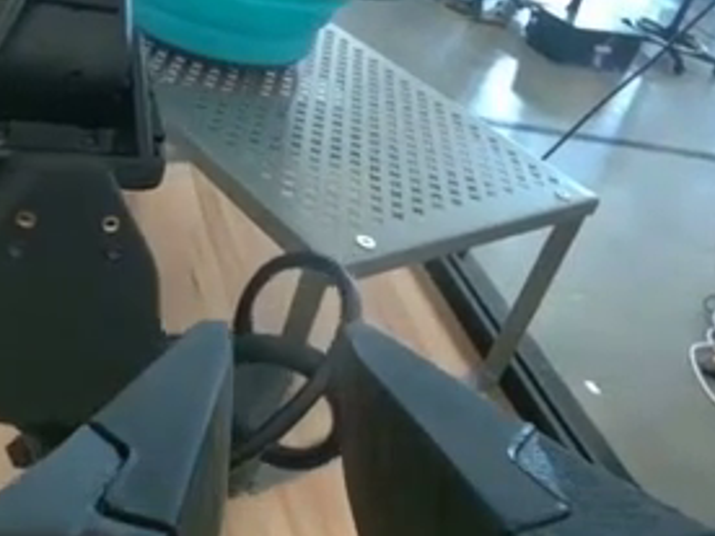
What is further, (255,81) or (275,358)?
(255,81)

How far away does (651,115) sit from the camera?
13.967 feet

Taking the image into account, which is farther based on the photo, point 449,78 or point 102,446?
point 449,78

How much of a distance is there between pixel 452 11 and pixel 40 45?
4.758 m

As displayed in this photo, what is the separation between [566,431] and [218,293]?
0.241m

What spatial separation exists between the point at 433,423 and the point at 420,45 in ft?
13.671

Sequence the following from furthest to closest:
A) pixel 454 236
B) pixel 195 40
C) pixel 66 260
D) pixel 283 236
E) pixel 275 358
1. pixel 195 40
2. pixel 454 236
3. pixel 283 236
4. pixel 275 358
5. pixel 66 260

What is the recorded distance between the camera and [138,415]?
2.95 inches

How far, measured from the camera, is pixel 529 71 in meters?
4.297

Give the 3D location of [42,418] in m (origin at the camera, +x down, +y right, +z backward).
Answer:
(0.043, -0.089, -0.231)

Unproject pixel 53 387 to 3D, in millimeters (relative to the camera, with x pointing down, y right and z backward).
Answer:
(34, -86, -230)

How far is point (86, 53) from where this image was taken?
28.4 cm

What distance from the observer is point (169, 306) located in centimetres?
55.0

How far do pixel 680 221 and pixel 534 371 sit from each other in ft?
9.685

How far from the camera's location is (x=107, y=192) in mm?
232

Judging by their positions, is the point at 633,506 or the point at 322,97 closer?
the point at 633,506

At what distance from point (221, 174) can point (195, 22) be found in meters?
0.118

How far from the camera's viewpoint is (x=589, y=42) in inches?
180.86

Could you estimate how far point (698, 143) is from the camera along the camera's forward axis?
162.48 inches

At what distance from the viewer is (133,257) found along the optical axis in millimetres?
238

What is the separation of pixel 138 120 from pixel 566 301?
2.387 meters

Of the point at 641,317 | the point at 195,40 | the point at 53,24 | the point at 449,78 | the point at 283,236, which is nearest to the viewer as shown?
the point at 53,24

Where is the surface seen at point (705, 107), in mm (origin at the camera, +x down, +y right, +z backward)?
(-847, 1786, -4647)
